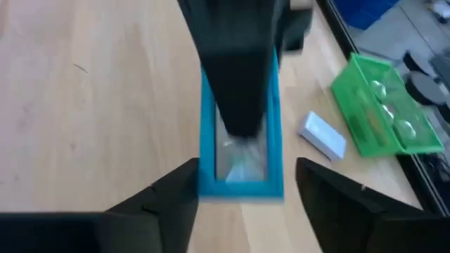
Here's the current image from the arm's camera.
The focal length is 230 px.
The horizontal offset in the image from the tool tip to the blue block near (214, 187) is 15 mm left.
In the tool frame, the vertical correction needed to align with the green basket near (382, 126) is 45 mm down.
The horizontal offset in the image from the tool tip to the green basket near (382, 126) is 187 mm right.
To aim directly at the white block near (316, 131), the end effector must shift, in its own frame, down.
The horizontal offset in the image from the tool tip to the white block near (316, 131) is 98 mm right.
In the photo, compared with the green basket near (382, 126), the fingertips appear lower.
